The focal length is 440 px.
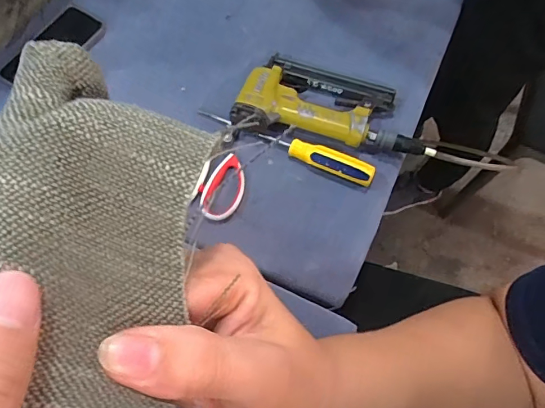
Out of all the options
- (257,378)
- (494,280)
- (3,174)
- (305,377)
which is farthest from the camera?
(494,280)

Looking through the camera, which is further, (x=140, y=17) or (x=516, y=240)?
(x=516, y=240)

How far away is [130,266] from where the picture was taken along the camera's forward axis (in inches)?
6.12

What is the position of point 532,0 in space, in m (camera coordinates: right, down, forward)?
(0.363, -0.285, 0.641)

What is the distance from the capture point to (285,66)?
0.625 m

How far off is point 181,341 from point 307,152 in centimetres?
44.8

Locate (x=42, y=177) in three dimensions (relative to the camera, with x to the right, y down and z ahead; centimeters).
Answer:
(-7.8, -0.9, 14.3)

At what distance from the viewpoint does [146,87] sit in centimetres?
61.7

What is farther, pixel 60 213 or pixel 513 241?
pixel 513 241

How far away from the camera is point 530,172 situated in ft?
4.693

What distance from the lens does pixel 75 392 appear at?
0.440 feet

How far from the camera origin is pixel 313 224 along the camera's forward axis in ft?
1.841

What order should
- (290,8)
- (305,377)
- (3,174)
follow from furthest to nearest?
(290,8)
(305,377)
(3,174)

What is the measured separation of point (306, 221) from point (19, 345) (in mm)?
462

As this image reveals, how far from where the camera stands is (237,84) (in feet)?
2.088

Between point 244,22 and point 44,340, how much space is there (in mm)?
642

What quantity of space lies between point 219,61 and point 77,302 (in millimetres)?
571

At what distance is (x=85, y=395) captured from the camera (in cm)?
13.6

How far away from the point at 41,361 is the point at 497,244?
1476 mm

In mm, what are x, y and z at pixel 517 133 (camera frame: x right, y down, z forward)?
(659, -191, 1232)

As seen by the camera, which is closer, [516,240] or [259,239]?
[259,239]

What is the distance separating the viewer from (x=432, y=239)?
1.414m

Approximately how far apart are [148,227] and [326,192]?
1.437 feet
